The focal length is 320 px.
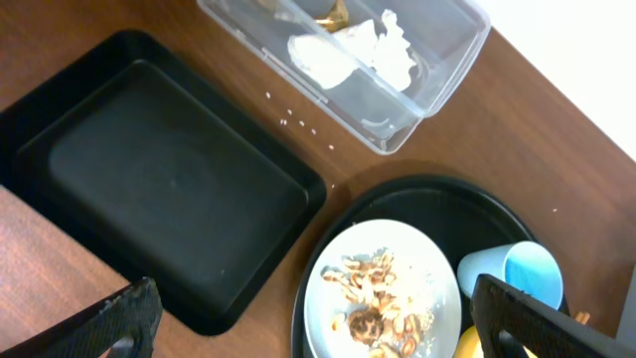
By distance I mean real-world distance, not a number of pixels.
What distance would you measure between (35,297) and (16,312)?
0.052 ft

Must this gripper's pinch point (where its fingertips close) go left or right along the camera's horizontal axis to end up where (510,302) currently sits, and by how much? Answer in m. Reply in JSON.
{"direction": "right", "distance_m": 0.047}

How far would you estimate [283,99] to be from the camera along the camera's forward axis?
0.40 metres

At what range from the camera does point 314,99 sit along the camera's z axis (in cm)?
40.2

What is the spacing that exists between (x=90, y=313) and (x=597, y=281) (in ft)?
2.03

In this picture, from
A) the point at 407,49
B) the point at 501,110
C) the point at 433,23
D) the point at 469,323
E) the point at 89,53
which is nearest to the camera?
the point at 89,53

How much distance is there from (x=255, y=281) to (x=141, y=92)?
9.30 inches

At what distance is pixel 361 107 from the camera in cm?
40.4

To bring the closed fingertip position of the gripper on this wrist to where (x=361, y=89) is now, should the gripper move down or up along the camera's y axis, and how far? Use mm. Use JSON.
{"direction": "up", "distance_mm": 136}

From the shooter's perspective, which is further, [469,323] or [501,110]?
[501,110]

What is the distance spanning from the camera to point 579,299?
0.45 m

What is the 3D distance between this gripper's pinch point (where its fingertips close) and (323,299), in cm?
26.0

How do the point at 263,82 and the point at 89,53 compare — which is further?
the point at 263,82

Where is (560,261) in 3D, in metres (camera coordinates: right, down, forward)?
(0.348, 0.117, 0.458)

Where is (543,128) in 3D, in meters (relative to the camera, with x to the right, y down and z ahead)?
(0.361, -0.082, 0.514)

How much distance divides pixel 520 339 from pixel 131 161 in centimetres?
35.2

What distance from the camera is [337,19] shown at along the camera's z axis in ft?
1.42

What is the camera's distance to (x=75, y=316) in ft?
0.23

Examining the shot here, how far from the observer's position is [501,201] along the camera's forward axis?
42.8 centimetres

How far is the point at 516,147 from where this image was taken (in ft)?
1.60

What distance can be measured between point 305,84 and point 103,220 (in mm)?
266

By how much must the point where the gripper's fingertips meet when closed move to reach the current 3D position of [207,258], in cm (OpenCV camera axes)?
(-11.1, 4.5, 23.0)

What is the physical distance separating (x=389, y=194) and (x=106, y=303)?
34.9 centimetres

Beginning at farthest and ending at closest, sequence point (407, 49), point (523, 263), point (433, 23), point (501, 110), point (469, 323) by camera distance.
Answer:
1. point (501, 110)
2. point (407, 49)
3. point (433, 23)
4. point (469, 323)
5. point (523, 263)

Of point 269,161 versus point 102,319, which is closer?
point 102,319

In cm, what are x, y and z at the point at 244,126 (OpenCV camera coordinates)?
(-8.1, -5.8, 35.4)

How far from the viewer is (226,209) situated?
34.2 centimetres
